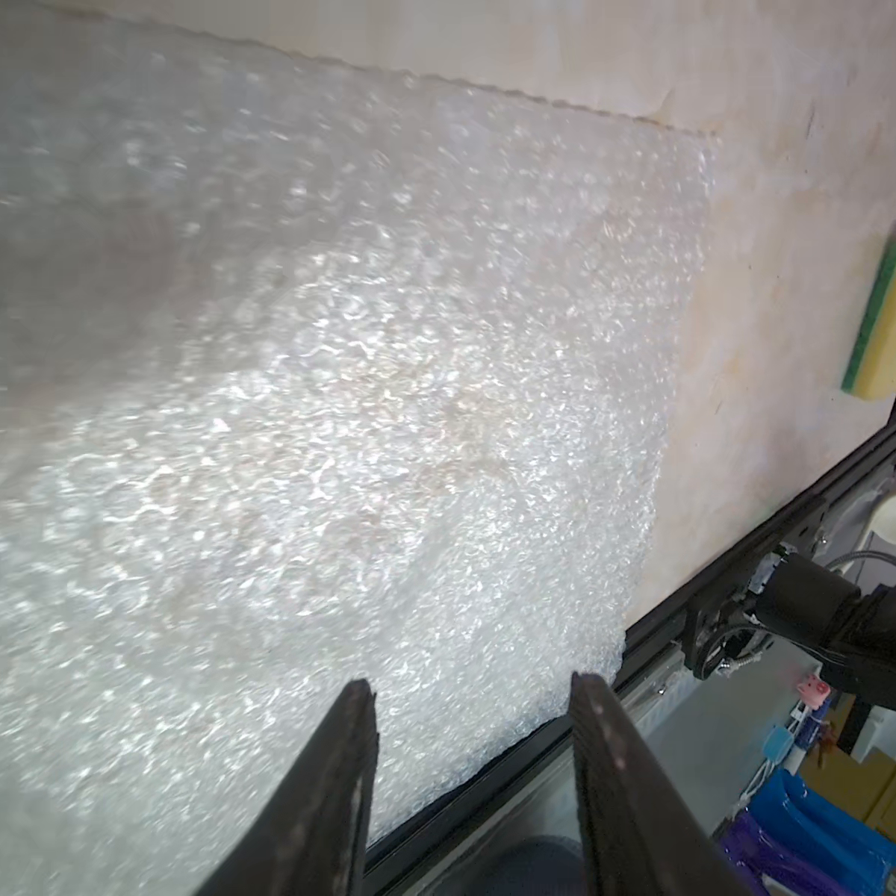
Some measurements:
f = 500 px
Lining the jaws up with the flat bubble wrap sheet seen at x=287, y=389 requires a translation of 5.4 cm to the left and 3.0 cm up.
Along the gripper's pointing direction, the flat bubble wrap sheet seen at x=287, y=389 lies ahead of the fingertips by 7.9 cm.
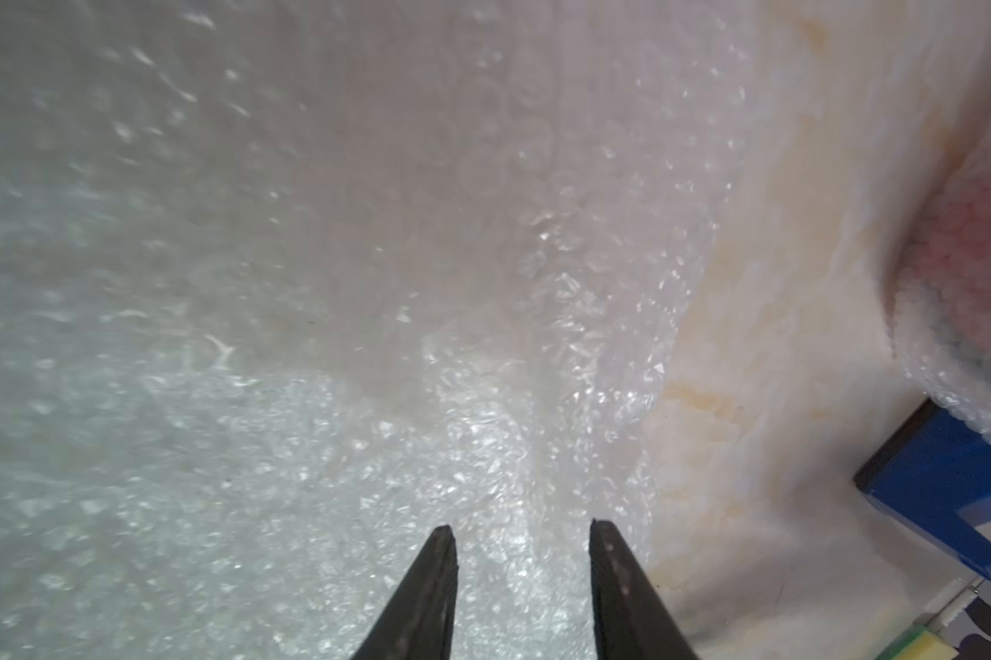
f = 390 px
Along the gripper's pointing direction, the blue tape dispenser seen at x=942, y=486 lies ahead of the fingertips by 10.7 cm.
